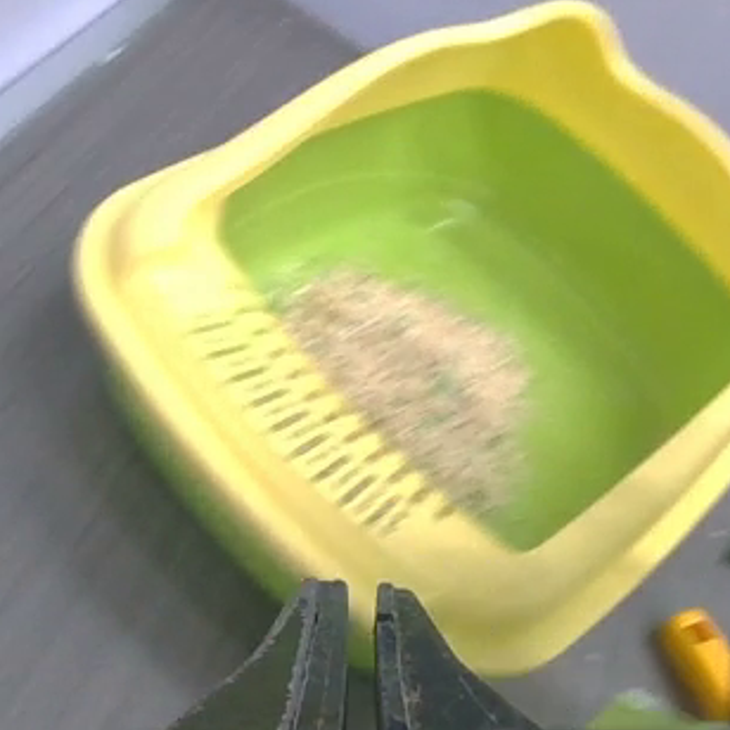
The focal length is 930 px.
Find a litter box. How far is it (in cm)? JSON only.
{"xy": [496, 164], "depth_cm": 59.2}
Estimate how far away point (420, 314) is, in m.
0.55
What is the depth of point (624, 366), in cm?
59.7
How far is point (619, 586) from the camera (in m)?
0.40
